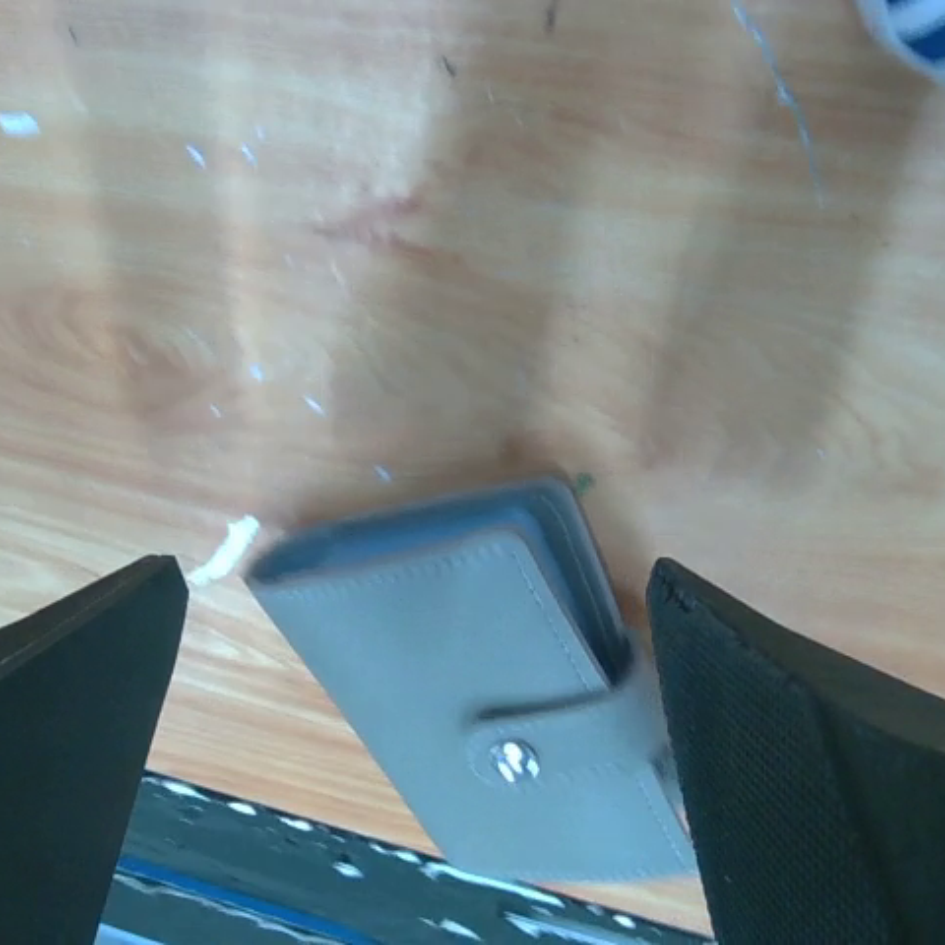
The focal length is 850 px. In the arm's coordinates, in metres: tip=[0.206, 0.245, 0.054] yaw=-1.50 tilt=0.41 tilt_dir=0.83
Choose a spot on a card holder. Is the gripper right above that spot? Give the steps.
Card holder: pixel (438, 601)
Where the gripper would land: (437, 518)
Error right in the image ≈ 0.002 m
Error up in the image ≈ -0.016 m
Image right, in the arm's axes = (cos(yaw), sin(yaw)) = (cos(-1.50), sin(-1.50)) = (0.071, -0.997)
Image up, in the arm's axes = (-sin(yaw), cos(yaw)) = (0.997, 0.071)
Move = error right × image right + error up × image up = 0.002 × (0.071, -0.997) + (-0.016) × (0.997, 0.071) = (-0.016, -0.003) m
New position = tip + move = (0.206, 0.245) + (-0.016, -0.003) = (0.190, 0.242) m
Length of the move = √((-0.016)² + (-0.003)²) = 0.016 m
Lined up (within 0.02 m)? 0.016 < 0.02, so yes
